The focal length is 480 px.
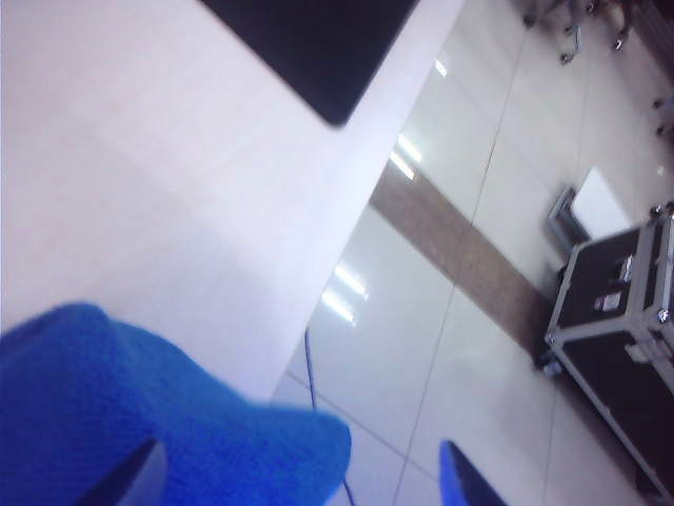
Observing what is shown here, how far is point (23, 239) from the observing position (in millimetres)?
227

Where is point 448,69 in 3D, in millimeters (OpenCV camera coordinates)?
(457, -829, 2149)

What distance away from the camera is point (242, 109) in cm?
33.0

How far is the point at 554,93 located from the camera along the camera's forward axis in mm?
2822

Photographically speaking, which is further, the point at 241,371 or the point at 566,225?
the point at 566,225

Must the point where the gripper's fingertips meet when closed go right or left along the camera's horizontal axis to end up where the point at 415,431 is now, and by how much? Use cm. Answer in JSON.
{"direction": "right", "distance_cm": 21.1}

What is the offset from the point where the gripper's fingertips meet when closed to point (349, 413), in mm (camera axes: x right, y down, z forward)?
(18, 386, 1179)

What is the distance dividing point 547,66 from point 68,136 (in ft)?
10.228

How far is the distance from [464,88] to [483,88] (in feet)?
0.541

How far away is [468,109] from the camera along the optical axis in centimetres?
216.1

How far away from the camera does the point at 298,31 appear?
0.383m

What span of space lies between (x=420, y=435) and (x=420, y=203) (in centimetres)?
78.7

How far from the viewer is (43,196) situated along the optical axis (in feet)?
0.780

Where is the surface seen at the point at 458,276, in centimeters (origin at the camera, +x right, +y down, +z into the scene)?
(41.0, 8.1, 174.0)

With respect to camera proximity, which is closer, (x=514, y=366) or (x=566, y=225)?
(x=514, y=366)

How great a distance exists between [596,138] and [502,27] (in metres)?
0.972

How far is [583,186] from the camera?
2587mm

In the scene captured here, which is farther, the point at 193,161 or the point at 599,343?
the point at 599,343

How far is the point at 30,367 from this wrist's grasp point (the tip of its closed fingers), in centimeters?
14.6

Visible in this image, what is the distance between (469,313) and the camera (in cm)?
171.3

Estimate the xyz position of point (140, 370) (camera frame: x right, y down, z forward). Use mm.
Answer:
(-88, 50, 206)

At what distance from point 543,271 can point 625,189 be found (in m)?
1.385

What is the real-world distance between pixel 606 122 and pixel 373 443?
2.912 metres

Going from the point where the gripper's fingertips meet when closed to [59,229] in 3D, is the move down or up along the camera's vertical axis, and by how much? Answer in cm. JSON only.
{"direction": "up", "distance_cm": 5.0}

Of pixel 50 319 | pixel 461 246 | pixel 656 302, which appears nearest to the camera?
pixel 50 319

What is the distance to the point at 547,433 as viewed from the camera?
1783 millimetres

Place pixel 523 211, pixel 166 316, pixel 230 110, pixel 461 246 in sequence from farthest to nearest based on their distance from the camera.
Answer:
pixel 523 211 > pixel 461 246 > pixel 230 110 > pixel 166 316
